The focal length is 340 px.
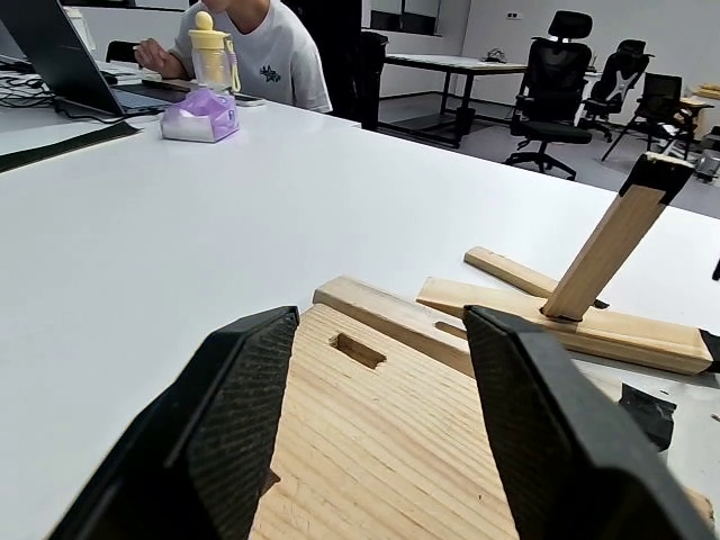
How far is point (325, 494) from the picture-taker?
0.477 ft

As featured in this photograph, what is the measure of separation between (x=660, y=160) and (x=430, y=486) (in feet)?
0.679

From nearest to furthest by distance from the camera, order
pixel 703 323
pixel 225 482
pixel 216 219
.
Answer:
pixel 225 482, pixel 703 323, pixel 216 219

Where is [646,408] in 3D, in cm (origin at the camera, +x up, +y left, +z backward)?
(-7.1, -16.6, -20.6)

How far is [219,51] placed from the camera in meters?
0.745

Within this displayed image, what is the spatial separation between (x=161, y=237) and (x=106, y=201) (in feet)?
0.405

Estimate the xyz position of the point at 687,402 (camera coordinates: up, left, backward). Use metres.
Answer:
(-0.075, -0.214, -0.229)

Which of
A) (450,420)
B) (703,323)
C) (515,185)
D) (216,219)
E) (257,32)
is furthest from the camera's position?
(257,32)

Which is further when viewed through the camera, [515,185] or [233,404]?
[515,185]

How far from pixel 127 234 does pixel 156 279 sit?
98 mm

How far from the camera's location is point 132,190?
17.19 inches

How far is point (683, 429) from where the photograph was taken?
0.693ft

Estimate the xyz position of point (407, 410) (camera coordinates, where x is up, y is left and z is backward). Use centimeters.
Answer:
(-6.3, -1.9, -18.1)

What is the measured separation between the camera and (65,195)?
1.355 feet

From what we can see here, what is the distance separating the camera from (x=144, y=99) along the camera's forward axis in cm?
82.6

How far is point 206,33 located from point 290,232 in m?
0.637

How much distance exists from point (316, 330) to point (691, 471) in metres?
0.231

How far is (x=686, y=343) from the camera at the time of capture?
0.252m

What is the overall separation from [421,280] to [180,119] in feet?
1.785

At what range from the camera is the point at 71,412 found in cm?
19.3

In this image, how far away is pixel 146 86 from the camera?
96.8 centimetres

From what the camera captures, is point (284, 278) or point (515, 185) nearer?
point (284, 278)

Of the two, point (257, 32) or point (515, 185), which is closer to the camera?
point (515, 185)
